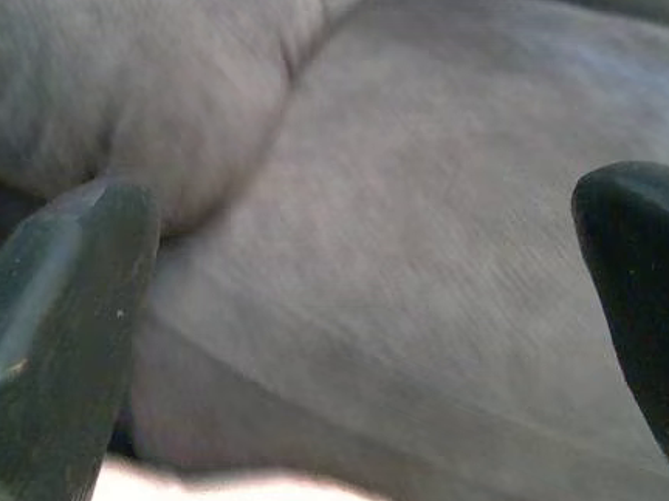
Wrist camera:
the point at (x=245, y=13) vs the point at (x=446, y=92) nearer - the point at (x=245, y=13)
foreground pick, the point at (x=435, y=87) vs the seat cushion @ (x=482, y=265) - the seat cushion @ (x=482, y=265)
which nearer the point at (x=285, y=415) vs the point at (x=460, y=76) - the point at (x=285, y=415)
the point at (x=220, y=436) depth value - 12.6in
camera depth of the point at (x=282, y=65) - 12.8in
